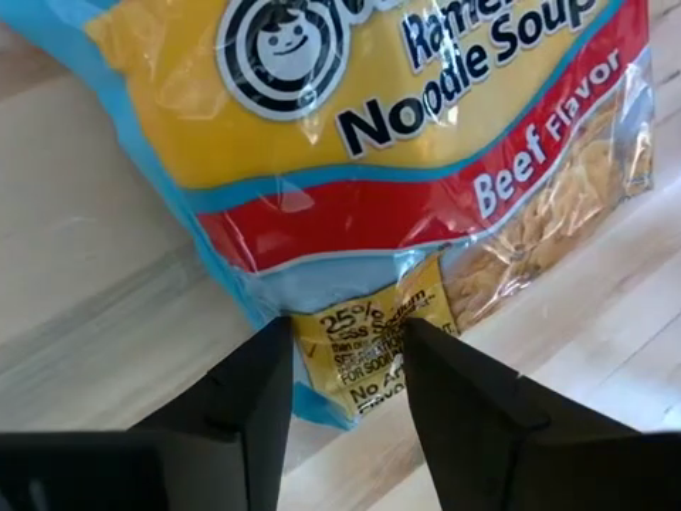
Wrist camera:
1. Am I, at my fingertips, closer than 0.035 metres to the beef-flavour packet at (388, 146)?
No.
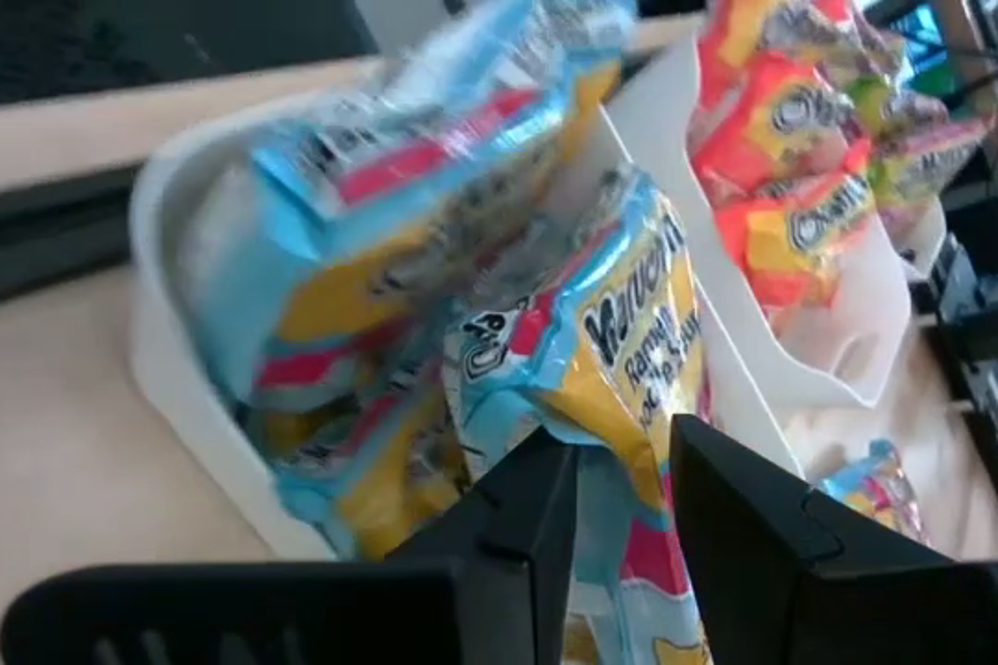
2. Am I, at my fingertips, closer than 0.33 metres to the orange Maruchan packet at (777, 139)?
Yes.
